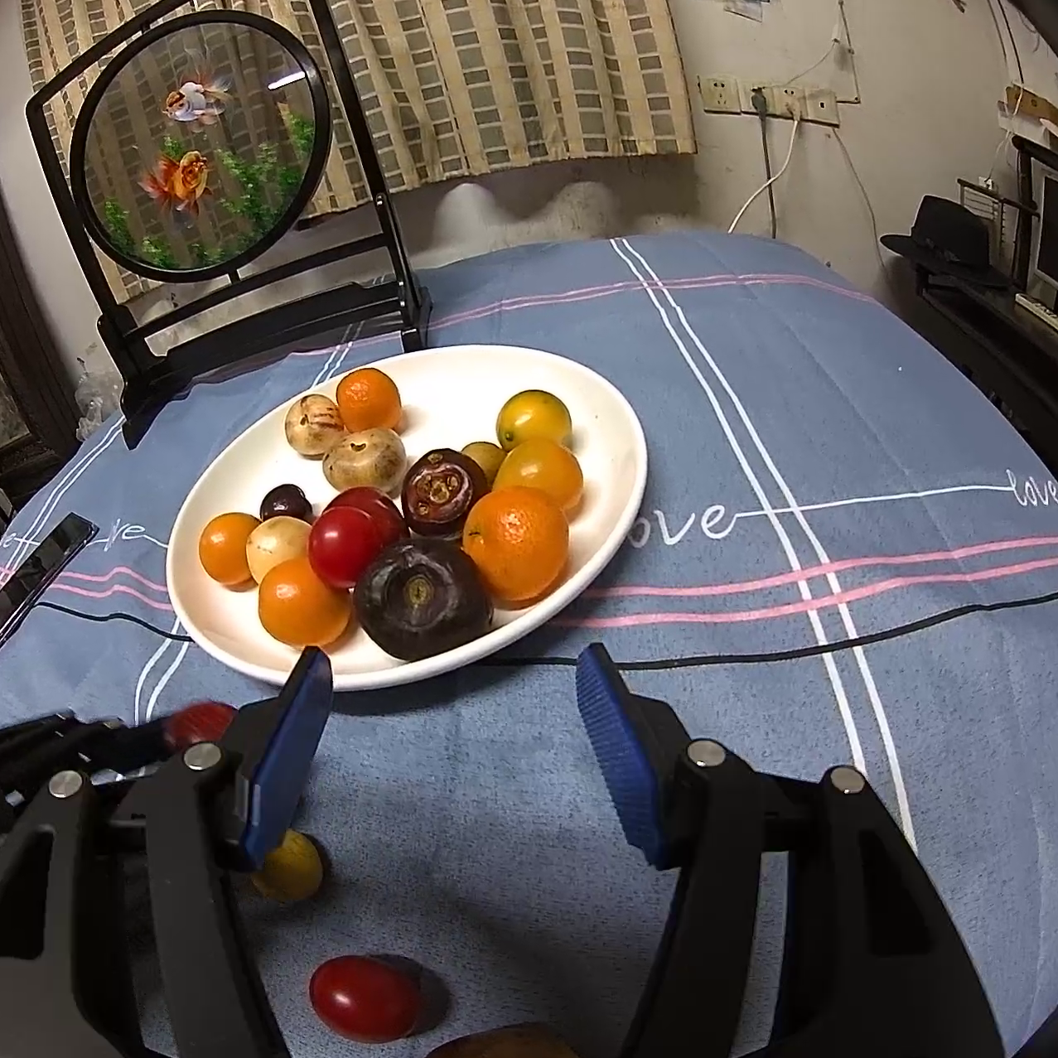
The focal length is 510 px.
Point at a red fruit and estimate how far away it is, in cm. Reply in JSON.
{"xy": [346, 540], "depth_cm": 18.6}
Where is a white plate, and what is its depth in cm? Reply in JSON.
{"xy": [452, 390], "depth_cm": 33.0}
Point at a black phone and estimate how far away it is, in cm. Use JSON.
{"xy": [51, 555], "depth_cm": 34.6}
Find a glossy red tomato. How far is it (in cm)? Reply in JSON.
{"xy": [379, 499], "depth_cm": 21.6}
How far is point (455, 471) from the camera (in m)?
0.228
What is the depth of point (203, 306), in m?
0.456
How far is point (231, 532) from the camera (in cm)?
23.6
